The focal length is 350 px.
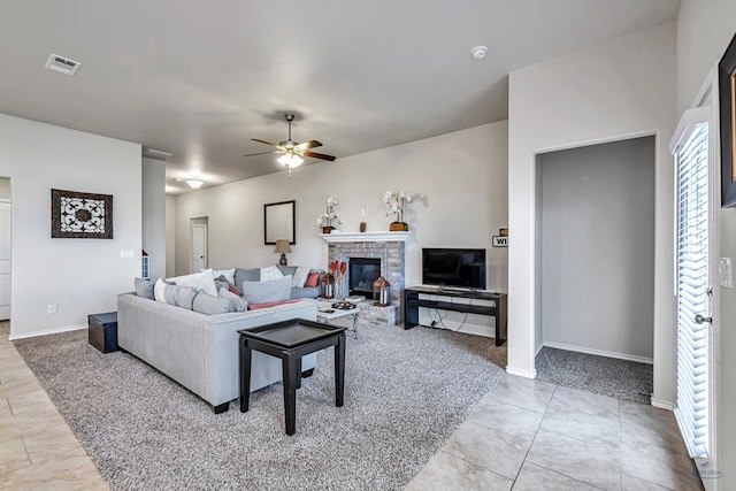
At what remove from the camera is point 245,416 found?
248 centimetres

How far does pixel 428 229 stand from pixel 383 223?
33.9 inches

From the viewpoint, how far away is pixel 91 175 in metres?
5.12

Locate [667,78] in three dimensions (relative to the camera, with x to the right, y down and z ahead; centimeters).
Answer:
(228, -127, 264)

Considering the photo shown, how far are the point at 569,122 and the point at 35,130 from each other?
6436 mm

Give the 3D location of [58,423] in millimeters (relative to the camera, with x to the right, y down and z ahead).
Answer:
(-2134, 1228, 2389)

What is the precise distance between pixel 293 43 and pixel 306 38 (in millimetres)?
131

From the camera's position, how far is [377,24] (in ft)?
8.64

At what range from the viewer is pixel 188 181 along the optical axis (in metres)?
7.55

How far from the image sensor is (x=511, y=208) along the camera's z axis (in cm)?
335

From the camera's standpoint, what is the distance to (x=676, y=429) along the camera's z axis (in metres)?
2.34

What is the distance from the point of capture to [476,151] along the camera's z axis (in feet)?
15.9

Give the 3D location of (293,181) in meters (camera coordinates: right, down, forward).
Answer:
(-1.57, -1.36, 7.32)

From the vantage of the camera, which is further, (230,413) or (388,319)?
(388,319)

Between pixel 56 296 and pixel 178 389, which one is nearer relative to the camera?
pixel 178 389

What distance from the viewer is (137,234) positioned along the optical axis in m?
5.56

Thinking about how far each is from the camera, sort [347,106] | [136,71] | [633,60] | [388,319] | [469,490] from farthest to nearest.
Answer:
[388,319], [347,106], [136,71], [633,60], [469,490]

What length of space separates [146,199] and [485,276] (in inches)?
237

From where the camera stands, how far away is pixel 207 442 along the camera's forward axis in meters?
2.16

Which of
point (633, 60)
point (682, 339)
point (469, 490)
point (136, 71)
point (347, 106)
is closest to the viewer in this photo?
point (469, 490)

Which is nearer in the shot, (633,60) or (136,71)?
(633,60)

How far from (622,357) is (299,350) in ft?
11.8

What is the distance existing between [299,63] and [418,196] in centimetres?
282
